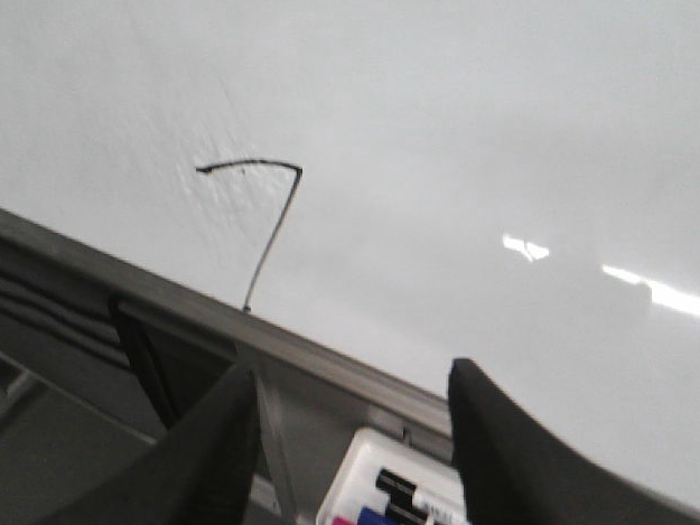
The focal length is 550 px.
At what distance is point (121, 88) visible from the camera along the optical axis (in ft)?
1.22

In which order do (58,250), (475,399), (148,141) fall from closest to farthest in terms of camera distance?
(475,399)
(148,141)
(58,250)

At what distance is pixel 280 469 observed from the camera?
601 mm

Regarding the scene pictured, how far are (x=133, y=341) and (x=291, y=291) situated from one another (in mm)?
304

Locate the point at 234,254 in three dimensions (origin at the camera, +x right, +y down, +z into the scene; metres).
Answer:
(-0.074, -0.005, 0.352)

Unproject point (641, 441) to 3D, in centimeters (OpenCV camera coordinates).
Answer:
(14.1, 8.7, 26.9)

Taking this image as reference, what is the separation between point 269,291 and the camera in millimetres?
344

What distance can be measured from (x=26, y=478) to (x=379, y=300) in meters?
1.18

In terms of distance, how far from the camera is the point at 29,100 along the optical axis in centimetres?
40.0

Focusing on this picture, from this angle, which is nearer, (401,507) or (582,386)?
(582,386)

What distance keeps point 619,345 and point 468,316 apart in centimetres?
7.4

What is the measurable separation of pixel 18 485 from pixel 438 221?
1.23 m

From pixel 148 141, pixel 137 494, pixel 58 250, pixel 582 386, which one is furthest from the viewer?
pixel 58 250

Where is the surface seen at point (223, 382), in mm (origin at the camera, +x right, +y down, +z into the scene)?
(-23, 22, 103)

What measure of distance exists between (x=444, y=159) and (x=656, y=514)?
24.9 cm

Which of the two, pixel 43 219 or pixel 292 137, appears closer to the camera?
pixel 292 137

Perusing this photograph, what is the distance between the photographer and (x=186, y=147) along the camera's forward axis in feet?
1.17

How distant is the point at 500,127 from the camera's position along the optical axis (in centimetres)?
28.3

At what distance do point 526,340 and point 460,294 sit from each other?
0.04 metres

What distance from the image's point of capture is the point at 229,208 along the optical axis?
35.1cm

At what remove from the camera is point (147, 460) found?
0.08 metres

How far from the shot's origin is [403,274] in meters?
0.31

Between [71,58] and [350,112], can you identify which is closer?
[350,112]
